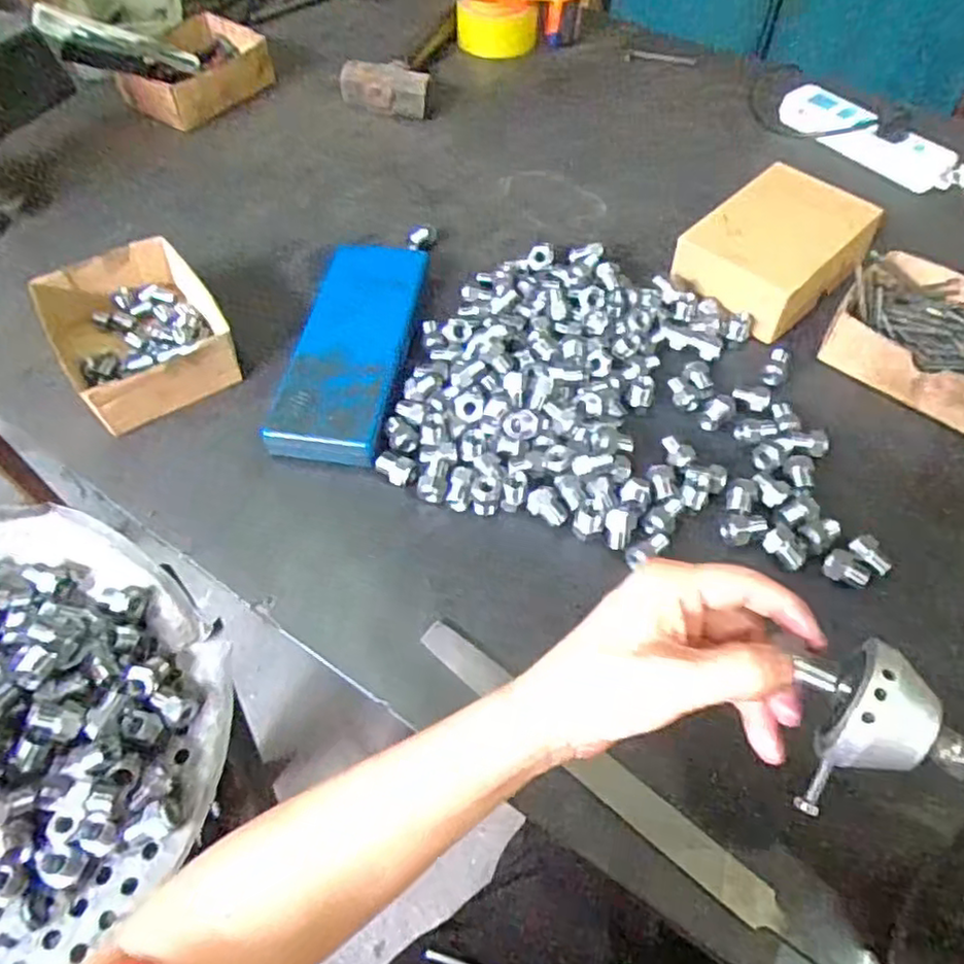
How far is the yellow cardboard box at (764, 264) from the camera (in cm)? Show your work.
Opposite edges: (671, 275), (883, 210)
True size ≈ 20.9 cm
Size in the image = √((883 − 671)² + (275 − 210)²) = 222 px
Focal length ≈ 700 px
Depth = focal length × true size / size in the image = 700 × 20.9 / 222 = 65.9 cm
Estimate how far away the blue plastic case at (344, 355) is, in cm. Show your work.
Opposite edges: (379, 245), (312, 462)
True size ≈ 19.3 cm
Size in the image = √((379 − 312)² + (462 − 245)²) = 227 px
Depth = focal length × true size / size in the image = 700 × 19.3 / 227 = 59.5 cm
